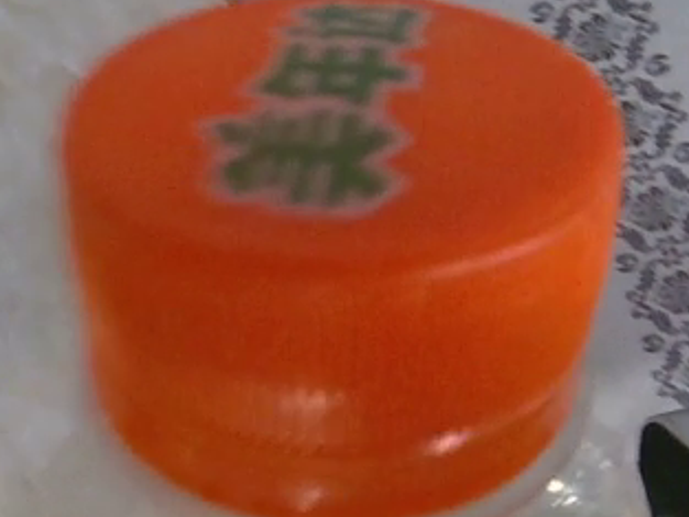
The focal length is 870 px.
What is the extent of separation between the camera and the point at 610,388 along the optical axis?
2.077ft

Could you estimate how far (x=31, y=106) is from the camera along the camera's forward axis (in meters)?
0.391

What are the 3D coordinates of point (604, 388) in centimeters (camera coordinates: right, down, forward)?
(18.4, 9.3, 63.5)

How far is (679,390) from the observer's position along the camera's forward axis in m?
0.616

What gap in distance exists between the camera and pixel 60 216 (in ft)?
1.272

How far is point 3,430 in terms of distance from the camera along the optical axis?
32.5cm

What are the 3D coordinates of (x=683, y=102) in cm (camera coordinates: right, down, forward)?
(21.3, -9.8, 57.5)

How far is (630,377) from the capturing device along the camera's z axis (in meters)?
0.626

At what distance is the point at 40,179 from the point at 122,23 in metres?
0.131

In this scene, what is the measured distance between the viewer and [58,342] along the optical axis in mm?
365

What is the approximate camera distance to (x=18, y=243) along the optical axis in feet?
1.182

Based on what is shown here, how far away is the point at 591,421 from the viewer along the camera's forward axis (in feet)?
2.112

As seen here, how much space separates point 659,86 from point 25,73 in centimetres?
39.4

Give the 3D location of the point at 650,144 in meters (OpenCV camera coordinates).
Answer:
(0.198, -0.074, 0.588)
